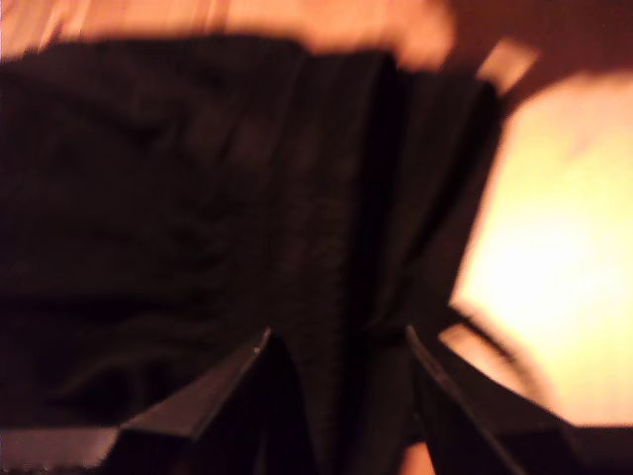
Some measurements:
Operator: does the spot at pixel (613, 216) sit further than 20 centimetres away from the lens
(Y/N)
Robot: N
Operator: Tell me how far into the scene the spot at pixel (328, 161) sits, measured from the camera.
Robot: Approximately 18.7 centimetres
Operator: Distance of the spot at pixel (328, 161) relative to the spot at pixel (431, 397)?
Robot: Approximately 11.0 centimetres
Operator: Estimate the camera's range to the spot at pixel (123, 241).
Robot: Approximately 23.2 centimetres
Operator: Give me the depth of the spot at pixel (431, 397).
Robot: Approximately 10.8 centimetres
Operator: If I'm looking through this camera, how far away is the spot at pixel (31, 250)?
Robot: Approximately 24.4 centimetres
